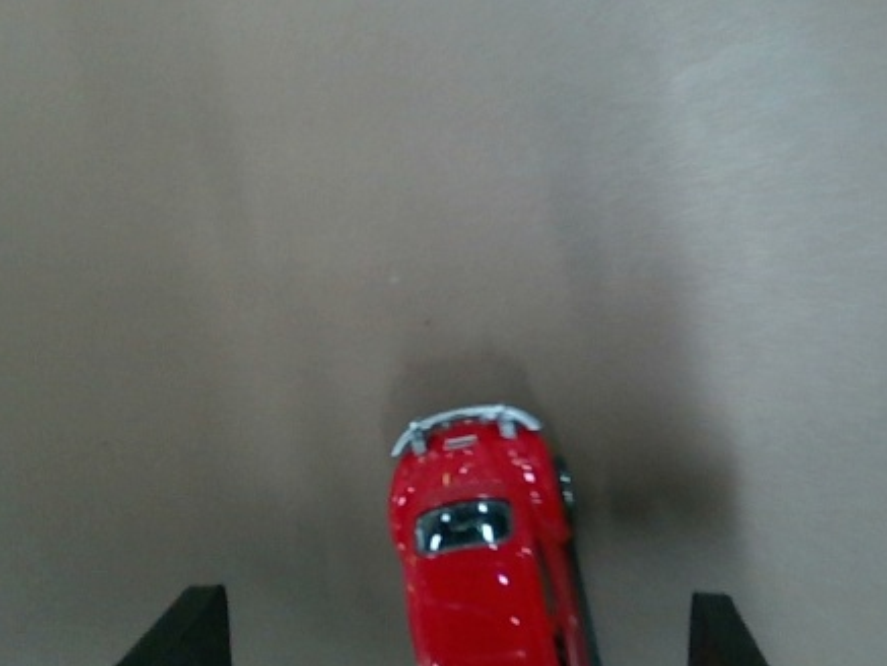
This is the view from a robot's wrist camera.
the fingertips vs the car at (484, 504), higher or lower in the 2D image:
Lower.
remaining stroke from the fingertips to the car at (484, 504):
16 millimetres.
